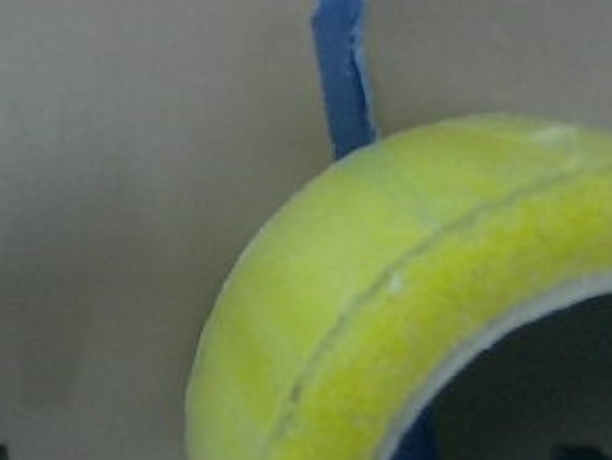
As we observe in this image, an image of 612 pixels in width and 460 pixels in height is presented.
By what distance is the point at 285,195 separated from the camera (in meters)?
0.155

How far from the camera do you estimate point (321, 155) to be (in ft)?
0.509

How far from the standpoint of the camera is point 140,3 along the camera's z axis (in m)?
0.143

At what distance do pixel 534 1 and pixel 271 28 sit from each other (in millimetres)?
43

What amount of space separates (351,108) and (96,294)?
1.95 inches

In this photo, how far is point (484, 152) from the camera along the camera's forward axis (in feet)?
0.439

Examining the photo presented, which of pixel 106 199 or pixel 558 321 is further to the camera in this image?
pixel 558 321

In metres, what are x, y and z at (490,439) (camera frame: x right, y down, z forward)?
(0.031, 0.035, 0.175)

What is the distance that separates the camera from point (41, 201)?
0.146 m

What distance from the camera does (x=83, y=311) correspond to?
0.152 meters

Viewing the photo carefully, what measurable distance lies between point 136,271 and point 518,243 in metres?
0.065

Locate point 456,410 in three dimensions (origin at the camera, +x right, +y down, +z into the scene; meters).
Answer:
(0.025, 0.030, 0.172)

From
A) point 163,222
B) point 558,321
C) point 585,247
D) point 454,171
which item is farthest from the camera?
point 558,321

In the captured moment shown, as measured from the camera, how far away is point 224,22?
146mm

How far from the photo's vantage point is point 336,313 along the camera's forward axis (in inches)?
4.54

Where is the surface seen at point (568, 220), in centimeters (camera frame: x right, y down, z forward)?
(2.8, -0.1, 11.1)

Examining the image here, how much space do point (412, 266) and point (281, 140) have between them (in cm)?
4.6

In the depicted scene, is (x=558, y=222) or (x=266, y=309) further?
(x=266, y=309)

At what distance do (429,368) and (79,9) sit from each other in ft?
0.240

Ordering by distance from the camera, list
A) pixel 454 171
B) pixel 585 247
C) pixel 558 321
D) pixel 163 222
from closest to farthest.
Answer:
pixel 585 247 < pixel 454 171 < pixel 163 222 < pixel 558 321

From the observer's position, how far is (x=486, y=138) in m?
0.141
